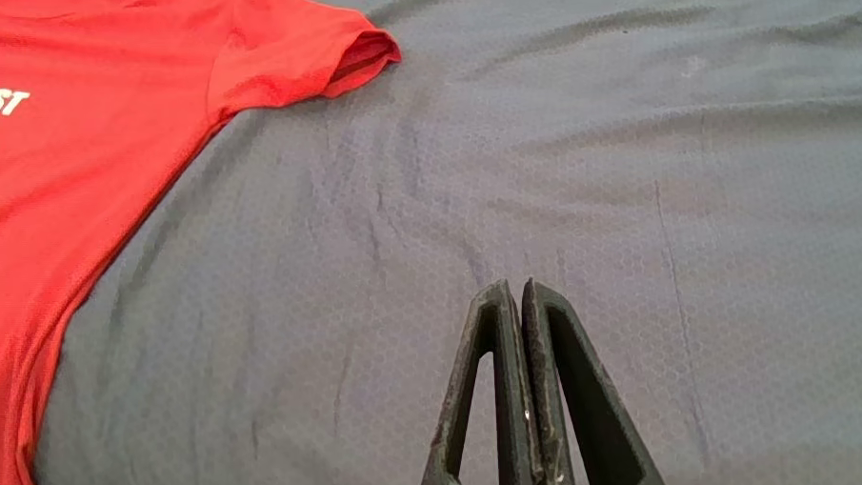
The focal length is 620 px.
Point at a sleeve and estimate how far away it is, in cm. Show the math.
Pixel: (307, 50)
Endpoints: (217, 56), (372, 25)
Size in pixels = √((372 − 217)² + (56 − 25)²) = 158 px
Actual size ≈ 12.7 cm
Depth = focal length × actual size ÷ size in pixels = 620 × 12.7 ÷ 158 = 49.8 cm
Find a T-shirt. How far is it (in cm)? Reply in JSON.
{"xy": [49, 88], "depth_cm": 46.7}
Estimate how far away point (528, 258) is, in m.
0.364
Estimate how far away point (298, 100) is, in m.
0.451
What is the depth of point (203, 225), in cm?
38.5
